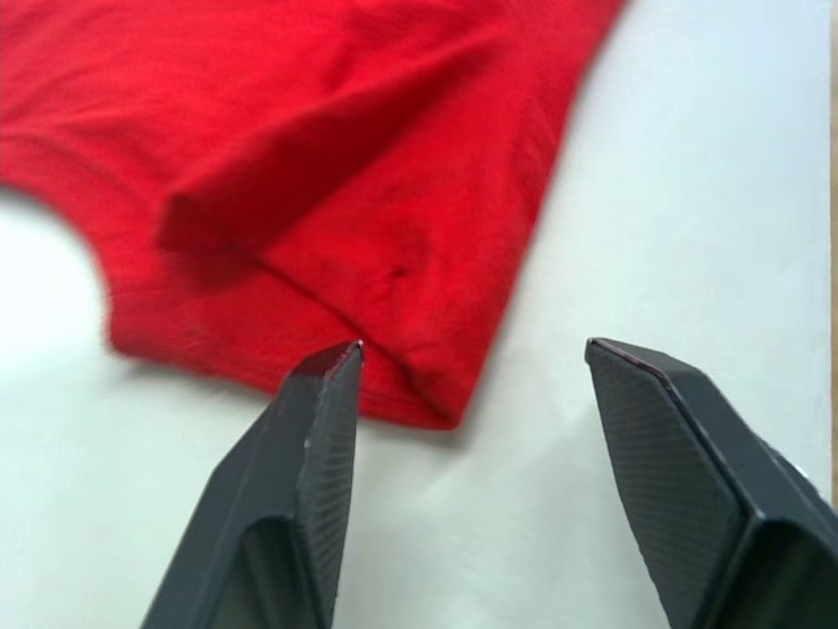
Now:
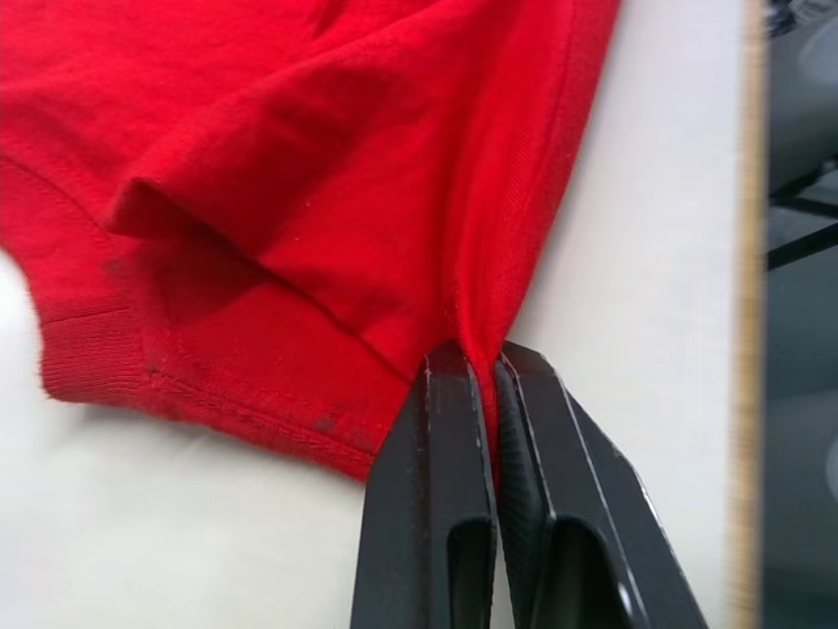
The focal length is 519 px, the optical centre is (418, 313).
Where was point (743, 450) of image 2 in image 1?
out of view
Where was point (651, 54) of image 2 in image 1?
[747, 137]
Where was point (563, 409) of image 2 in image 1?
on the gripper
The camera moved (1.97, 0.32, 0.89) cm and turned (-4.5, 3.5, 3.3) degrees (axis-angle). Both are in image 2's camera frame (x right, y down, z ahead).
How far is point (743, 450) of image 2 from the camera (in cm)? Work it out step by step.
Same point in image 1: out of view, so can't triangulate
Estimated depth: about 9.4 cm
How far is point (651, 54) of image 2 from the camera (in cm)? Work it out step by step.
Same point in image 1: (747, 137)
Lens distortion: small
Corrected for the turn = (747, 137) rotated by (4.5, -3.5, -3.3) degrees = (702, 80)
Disparity in x = 702 - 651 = 51 px
Pixels from centre = 702 - 418 = 284 px
Depth = (focal length * move right - pixels from centre * move ahead) / disparity = (519 * 1.97 - 284 * 0.89) / 51 = (1022.43 - 252.76) / 51 = 769.67 / 51 = 15.1 cm
